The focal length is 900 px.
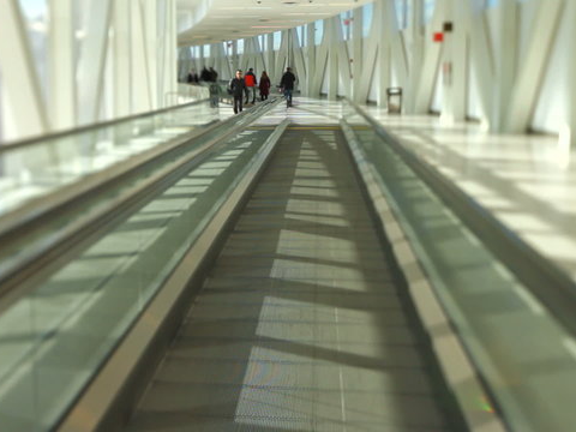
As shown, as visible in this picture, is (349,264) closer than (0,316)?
No

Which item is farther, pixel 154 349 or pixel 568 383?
pixel 154 349

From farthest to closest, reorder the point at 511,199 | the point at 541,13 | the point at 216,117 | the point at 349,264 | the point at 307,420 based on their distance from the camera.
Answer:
1. the point at 216,117
2. the point at 541,13
3. the point at 511,199
4. the point at 349,264
5. the point at 307,420

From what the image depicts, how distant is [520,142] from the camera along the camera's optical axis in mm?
18942

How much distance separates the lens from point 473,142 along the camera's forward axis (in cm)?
1893

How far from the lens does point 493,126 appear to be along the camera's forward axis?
72.2 ft

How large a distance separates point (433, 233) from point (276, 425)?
2472mm

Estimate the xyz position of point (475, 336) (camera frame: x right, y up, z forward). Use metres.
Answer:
(0.93, -0.60, 4.53)

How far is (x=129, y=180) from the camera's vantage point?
6.27 meters

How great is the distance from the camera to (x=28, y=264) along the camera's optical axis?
3542 mm

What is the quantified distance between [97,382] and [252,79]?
3676 centimetres

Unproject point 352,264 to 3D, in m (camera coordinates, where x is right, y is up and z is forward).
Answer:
(0.62, -0.47, 8.76)

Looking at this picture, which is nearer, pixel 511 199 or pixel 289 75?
pixel 511 199

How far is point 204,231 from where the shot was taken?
8966 millimetres

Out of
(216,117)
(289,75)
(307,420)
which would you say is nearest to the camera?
(307,420)

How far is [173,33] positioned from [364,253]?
2738 cm

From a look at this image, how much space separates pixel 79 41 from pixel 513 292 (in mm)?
17308

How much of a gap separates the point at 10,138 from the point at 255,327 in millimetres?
9743

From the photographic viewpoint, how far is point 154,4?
26.8 meters

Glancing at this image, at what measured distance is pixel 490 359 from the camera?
4082 mm

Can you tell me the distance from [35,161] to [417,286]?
9.51 ft

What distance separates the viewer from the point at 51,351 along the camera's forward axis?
3859mm

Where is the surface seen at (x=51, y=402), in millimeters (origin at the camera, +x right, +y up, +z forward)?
(-1017, -801, 3839)
